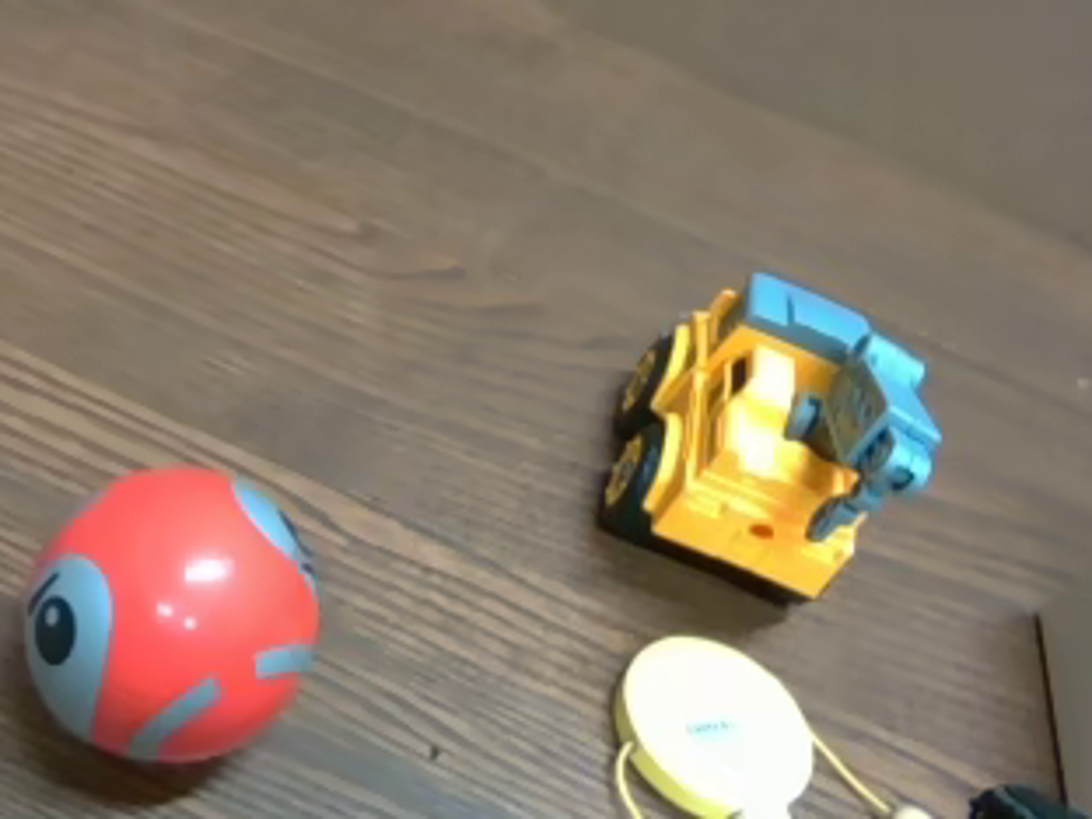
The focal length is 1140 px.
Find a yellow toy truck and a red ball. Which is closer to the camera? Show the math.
Yellow toy truck: pixel (771, 421), depth ~ 29.5 cm
Red ball: pixel (173, 596), depth ~ 20.7 cm
Compare the depths: 20.7 < 29.5
Closer to the camera: red ball
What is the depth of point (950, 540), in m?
0.379
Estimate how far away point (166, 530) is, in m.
0.214
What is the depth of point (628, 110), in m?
0.523
